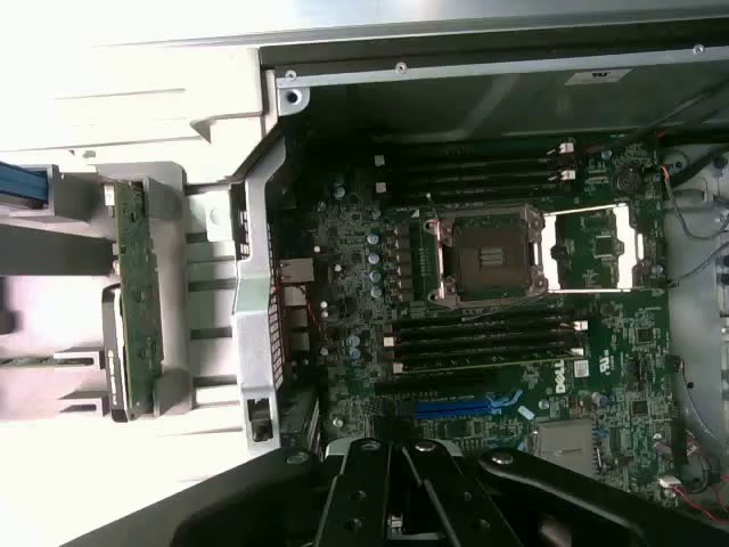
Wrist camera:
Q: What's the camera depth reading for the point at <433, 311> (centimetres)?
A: 35.2
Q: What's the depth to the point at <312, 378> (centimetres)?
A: 34.8
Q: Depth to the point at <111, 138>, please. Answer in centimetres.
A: 36.6
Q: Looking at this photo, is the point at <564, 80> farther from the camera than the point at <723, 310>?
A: no
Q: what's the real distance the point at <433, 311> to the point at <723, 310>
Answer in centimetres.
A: 24.9
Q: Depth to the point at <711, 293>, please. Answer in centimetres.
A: 37.3
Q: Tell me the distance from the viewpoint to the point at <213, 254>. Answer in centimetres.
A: 36.9
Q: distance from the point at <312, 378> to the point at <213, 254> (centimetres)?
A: 13.0
